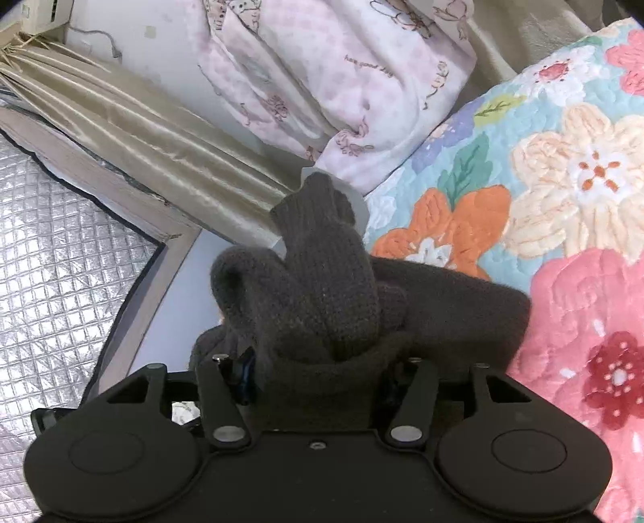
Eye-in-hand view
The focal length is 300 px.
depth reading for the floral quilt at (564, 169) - 15 cm
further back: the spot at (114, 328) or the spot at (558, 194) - the spot at (114, 328)
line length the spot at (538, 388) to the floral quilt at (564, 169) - 15 cm
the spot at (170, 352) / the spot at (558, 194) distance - 105 cm
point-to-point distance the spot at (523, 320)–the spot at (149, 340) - 102 cm
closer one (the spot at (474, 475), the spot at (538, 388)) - the spot at (474, 475)
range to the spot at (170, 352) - 91 cm
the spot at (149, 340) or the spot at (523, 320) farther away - the spot at (149, 340)
